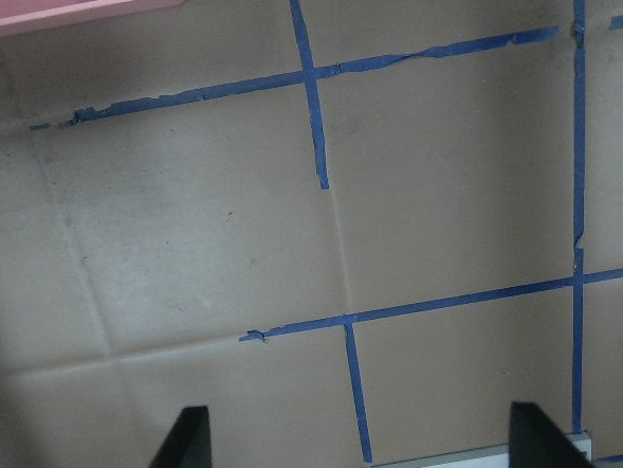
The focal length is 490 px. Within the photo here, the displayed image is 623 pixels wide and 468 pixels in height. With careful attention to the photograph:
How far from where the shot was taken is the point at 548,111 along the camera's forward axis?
442mm

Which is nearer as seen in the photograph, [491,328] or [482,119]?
[482,119]

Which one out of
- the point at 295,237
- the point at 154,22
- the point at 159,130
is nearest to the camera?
the point at 154,22

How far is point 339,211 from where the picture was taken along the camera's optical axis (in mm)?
465

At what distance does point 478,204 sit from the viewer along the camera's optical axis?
1.533 feet

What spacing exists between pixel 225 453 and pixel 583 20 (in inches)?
21.84

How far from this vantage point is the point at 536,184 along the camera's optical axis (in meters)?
0.463

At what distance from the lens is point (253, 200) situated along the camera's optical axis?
460 mm

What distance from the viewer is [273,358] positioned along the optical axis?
1.675 ft

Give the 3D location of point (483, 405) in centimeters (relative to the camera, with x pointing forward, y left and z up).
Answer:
(53.7, -19.1, -18.9)

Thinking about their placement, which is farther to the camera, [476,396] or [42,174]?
[476,396]

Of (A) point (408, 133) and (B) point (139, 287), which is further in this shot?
(B) point (139, 287)

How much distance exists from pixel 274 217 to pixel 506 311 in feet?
0.845

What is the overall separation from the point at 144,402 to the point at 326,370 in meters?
0.195

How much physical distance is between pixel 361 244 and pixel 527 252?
0.166 metres

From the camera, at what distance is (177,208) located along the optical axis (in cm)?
45.9

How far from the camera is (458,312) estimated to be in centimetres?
50.1

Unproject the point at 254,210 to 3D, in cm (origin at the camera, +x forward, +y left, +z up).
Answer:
(46.3, 5.4, 2.2)

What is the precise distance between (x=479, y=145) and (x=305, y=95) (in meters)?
0.166

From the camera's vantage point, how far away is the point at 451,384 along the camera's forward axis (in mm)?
528

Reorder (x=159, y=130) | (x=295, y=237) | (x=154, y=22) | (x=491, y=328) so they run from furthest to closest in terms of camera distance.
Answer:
(x=491, y=328)
(x=295, y=237)
(x=159, y=130)
(x=154, y=22)

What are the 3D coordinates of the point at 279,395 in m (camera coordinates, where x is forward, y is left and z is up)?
(0.524, 0.034, -0.173)

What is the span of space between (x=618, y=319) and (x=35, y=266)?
590 mm
